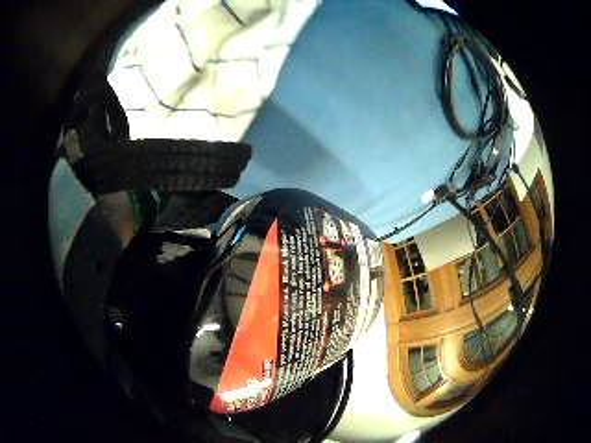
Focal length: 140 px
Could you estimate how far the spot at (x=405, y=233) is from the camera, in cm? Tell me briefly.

The estimated depth of the spot at (x=405, y=233) from the camera is 35.6 cm.

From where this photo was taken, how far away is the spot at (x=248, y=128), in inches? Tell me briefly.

The spot at (x=248, y=128) has a depth from the camera of 5.2 in.

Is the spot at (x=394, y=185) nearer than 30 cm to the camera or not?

yes

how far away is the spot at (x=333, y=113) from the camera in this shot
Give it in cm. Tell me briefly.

From where the picture was taken, the spot at (x=333, y=113) is about 11.9 cm away.

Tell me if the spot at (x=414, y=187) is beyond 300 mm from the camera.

no

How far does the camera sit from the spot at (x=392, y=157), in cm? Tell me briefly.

The range from the camera to the spot at (x=392, y=157) is 15.2 cm.

